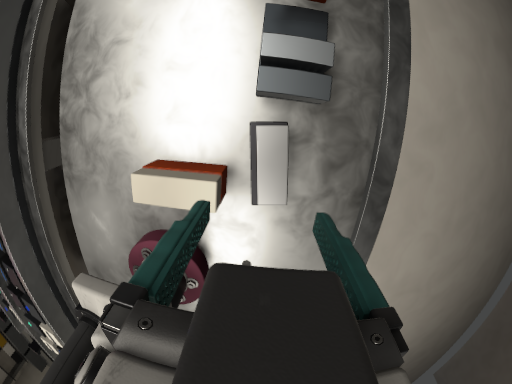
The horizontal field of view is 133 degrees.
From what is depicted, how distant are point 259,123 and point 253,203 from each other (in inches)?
5.26

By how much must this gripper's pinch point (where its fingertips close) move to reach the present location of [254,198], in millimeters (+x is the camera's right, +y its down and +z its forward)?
(-8, -8, 204)

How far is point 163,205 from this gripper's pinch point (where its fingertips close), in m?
0.18

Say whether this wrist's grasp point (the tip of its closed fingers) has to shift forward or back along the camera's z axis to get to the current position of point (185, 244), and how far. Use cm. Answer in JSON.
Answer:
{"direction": "back", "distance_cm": 5.8}

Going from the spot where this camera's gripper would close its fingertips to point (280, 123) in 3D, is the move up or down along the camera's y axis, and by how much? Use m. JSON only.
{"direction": "up", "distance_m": 0.125}

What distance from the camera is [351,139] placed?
0.34m

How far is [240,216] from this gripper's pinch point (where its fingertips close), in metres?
0.23

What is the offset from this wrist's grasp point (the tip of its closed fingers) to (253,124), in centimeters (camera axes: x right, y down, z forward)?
(-0.9, -12.3, 16.3)

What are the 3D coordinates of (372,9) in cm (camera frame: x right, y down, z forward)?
(20.6, -32.2, 25.5)

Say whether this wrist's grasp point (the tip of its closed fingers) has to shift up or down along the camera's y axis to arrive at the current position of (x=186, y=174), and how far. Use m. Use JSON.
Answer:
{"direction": "up", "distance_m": 0.043}

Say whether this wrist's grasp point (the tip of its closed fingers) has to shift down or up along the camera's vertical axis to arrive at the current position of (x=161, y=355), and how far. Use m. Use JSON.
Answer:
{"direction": "down", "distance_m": 0.022}

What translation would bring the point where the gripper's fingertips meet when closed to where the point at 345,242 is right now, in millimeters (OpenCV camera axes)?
(49, 11, -45)

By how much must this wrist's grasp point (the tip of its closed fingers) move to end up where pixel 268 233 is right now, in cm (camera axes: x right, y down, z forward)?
(1.8, 5.8, 23.4)

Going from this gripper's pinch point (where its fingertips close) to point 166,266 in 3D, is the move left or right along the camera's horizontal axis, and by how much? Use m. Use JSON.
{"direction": "left", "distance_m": 0.045}

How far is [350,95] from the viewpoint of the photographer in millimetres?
315

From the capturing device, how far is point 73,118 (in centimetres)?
33.6

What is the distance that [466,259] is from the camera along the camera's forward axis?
4.723ft

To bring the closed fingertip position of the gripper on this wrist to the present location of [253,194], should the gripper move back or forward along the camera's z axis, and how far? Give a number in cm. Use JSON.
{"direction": "forward", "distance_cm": 20.2}
